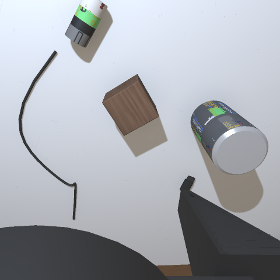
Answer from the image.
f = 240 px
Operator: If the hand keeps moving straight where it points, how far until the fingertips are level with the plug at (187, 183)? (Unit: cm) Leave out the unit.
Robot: 26.1
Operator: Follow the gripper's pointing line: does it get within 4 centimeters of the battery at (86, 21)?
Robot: no
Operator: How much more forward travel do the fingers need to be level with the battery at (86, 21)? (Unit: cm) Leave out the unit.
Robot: 24.8
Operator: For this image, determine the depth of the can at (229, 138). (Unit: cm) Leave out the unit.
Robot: 27.6
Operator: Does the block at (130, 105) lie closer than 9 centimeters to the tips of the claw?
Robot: no
